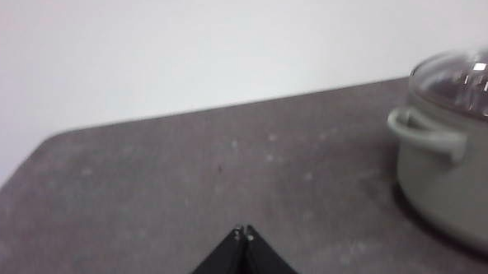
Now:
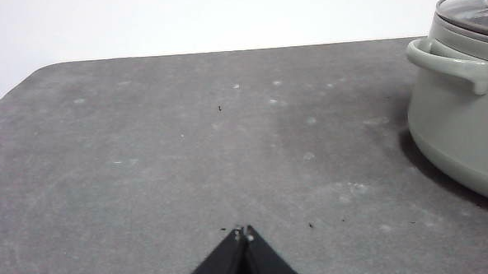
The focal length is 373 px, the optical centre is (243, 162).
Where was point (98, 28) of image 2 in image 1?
[100, 96]
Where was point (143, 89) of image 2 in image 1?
[147, 153]
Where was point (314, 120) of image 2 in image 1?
[310, 176]
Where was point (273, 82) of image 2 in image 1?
[269, 137]
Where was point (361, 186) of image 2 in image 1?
[360, 244]
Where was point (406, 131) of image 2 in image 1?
[398, 185]
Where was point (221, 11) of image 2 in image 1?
[214, 71]
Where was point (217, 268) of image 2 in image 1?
on the gripper
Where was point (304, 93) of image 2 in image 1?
[299, 147]
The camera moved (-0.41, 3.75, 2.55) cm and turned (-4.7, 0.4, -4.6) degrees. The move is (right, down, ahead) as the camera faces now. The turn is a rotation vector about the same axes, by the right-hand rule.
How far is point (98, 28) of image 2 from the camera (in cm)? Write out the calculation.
Match in image 1: (100, 96)
Lens distortion: small
With the camera's turn undone = (100, 96) rotated by (4.7, -0.4, 4.6) degrees = (101, 52)
Shift in y = 52 - 28 = 24 px
Pixels from centre = 52 - 162 = -110 px
Depth = (focal length * move down - pixels from centre * move ahead) / shift = (373 * 3.75 - (-110) * 2.55) / 24 = (1398.75 - (-280.5)) / 24 = 1679.25 / 24 = 70.0 cm
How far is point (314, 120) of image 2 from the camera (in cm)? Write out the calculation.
Match in image 1: (310, 176)
Lens distortion: small
With the camera's turn undone = (310, 176) rotated by (4.7, -0.4, 4.6) degrees = (307, 151)
Shift in y = 151 - 120 = 31 px
Pixels from centre = 151 - 162 = -11 px
Depth = (focal length * move down - pixels from centre * move ahead) / shift = (373 * 3.75 - (-11) * 2.55) / 31 = (1398.75 - (-28.05)) / 31 = 1426.8 / 31 = 46.0 cm
